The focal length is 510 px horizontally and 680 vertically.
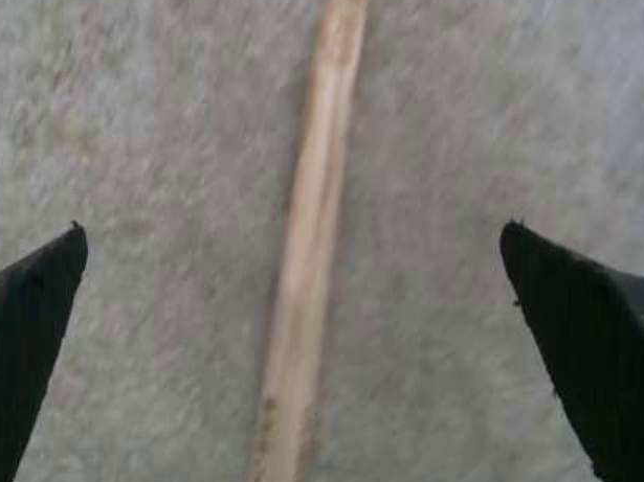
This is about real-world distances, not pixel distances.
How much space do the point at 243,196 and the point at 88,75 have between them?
0.069m

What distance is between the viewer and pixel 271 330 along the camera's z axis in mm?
153

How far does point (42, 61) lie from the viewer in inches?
7.05

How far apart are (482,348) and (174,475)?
10.0 centimetres

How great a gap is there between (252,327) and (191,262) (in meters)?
0.027

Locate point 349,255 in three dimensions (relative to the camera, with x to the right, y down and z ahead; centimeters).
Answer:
(0.8, 0.3, 16.4)

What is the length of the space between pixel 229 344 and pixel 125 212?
0.168 ft

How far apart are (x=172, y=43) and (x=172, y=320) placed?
75mm

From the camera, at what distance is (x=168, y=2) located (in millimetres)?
179

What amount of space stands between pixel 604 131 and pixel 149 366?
153mm

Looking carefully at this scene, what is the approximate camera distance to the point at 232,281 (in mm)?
165

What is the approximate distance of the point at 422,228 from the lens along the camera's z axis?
16.4 centimetres

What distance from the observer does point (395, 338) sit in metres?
0.160

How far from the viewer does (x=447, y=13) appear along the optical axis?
17.2cm

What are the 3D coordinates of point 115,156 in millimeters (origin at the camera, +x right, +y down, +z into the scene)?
(-73, -23, 173)

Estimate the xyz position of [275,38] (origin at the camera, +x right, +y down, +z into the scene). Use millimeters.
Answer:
(-16, -53, 175)

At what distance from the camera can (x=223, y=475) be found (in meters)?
0.158

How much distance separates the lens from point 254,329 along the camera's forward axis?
163 millimetres
